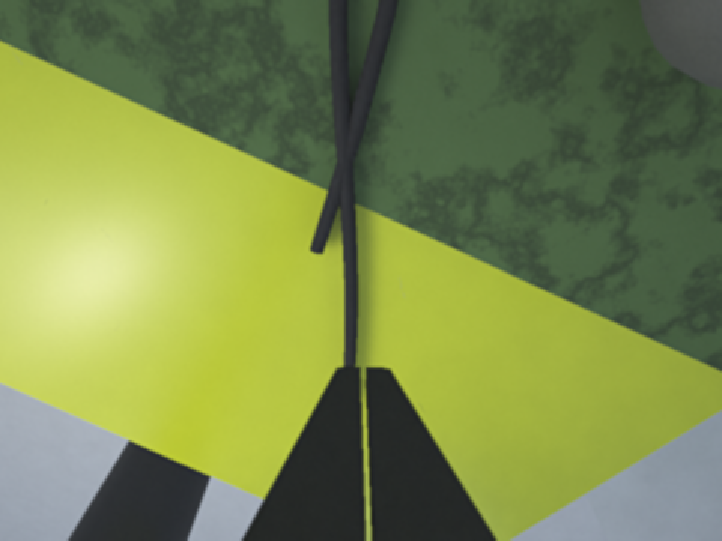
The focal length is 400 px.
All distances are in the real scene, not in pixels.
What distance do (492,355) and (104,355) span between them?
20.5 centimetres

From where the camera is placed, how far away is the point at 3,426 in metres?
1.605

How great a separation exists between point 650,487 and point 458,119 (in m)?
0.555

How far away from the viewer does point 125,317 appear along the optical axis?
198 millimetres

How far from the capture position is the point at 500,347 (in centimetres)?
20.4

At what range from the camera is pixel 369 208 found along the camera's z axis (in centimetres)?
16.9

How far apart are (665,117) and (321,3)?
0.425 feet

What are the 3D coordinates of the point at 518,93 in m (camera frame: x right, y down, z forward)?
(0.056, -0.064, 0.150)

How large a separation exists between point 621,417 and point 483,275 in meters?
0.120

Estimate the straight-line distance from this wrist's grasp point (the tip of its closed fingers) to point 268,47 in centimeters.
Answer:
11.9

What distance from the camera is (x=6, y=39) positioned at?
0.457 feet

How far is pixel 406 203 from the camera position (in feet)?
0.553

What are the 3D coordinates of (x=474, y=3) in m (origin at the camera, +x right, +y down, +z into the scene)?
(0.037, -0.089, 0.137)

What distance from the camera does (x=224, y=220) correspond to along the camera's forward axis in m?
0.173

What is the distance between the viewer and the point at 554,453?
23.9cm

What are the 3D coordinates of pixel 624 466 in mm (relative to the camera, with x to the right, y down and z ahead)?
(151, 113, 243)

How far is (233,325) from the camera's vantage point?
0.654ft

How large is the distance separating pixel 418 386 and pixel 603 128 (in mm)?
143

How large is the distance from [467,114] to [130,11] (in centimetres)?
12.6

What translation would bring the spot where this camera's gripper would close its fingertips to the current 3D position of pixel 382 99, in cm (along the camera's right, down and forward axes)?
(0.7, -8.7, 5.8)
